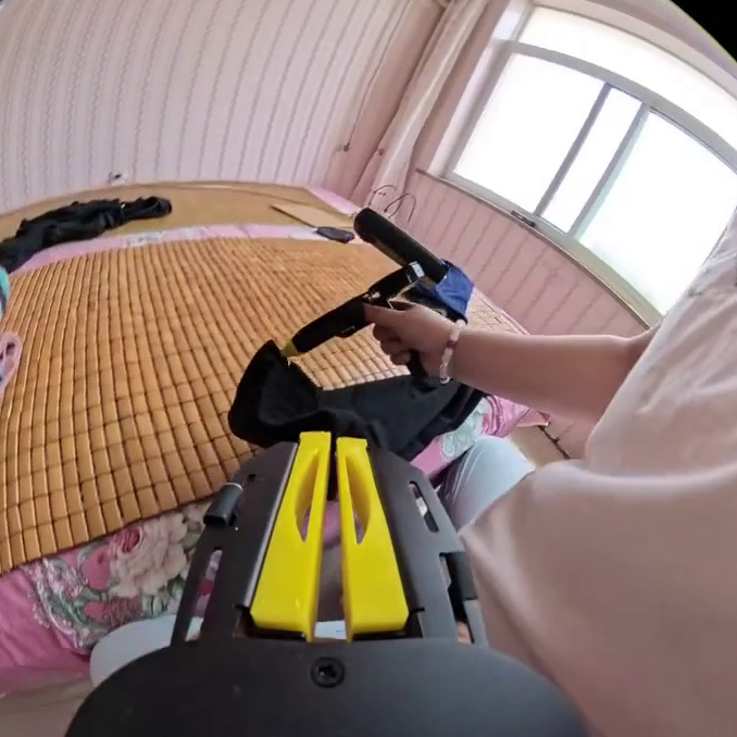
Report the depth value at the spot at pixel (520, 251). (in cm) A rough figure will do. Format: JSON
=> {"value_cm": 192}
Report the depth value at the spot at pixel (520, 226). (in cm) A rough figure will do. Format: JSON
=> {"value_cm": 188}
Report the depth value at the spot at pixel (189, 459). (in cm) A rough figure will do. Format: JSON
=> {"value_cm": 40}
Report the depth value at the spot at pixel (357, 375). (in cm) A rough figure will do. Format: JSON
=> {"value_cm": 68}
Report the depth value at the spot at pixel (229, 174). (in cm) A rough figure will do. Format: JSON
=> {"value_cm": 186}
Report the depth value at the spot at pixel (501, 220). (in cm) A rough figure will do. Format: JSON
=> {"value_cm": 197}
